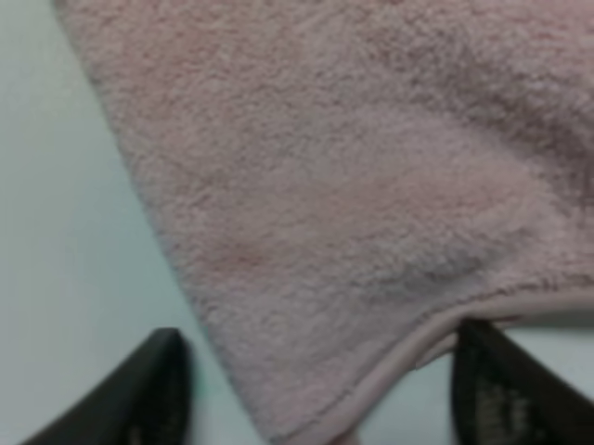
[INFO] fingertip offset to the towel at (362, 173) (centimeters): right by 1; up by 4; forward by 0
